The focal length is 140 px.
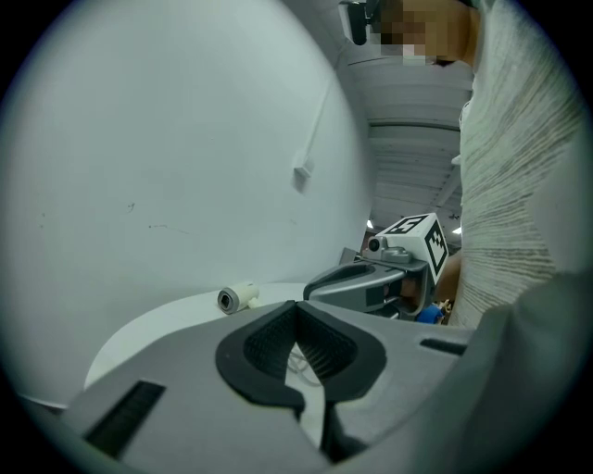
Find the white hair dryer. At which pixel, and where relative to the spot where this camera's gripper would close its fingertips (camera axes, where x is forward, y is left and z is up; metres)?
(238, 295), offset (0.228, 0.160, -0.107)

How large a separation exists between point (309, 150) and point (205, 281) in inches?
27.93

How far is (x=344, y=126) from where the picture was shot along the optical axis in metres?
0.863

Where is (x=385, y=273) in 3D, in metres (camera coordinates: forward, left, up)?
(0.124, -0.090, -0.038)

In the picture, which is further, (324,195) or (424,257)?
(324,195)

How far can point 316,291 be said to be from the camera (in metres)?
0.115

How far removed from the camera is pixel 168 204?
0.897ft

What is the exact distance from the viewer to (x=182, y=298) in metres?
0.331

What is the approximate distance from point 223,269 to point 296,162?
1.710ft

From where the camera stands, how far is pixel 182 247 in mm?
324

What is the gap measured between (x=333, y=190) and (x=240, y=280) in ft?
2.655

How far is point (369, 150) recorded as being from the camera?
1.521 m

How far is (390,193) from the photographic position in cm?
282.3

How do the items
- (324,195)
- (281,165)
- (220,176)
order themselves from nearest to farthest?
(220,176) < (281,165) < (324,195)

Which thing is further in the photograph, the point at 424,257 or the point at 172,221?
the point at 172,221

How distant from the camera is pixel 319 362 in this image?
0.075 metres

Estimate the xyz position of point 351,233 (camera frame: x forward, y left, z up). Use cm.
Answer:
(159.5, -65.8, 2.0)

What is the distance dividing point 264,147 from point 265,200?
7.66 inches
